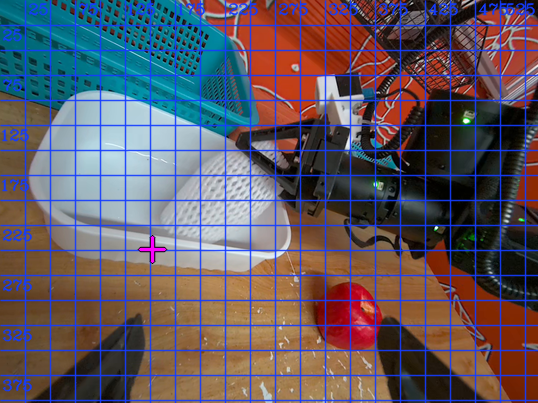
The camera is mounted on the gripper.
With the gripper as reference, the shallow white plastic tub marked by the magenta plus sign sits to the left.
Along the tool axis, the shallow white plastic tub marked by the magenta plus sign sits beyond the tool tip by 3.8 inches.
